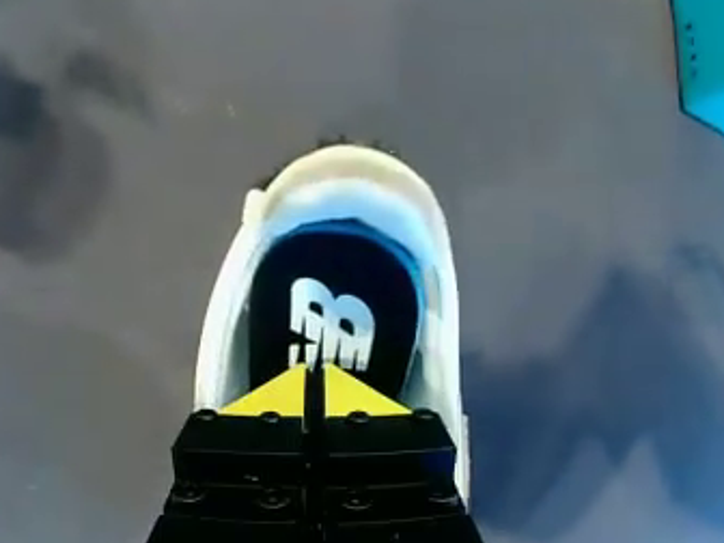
Is the spot at (328, 436) set back farther from the camera than the dark blue insole at (330, 304)? (yes/no)
Answer:
no
Which is nearest the camera out of the spot at (630, 302) and the spot at (307, 388)?
Answer:
spot at (307, 388)
Given 6 in, is the spot at (26, 100) nearer the camera than that? (yes/no)
Answer:
no
Is the spot at (505, 192) nearer to the point the photo was taken from than the spot at (330, 326)? (yes/no)
Answer:
no
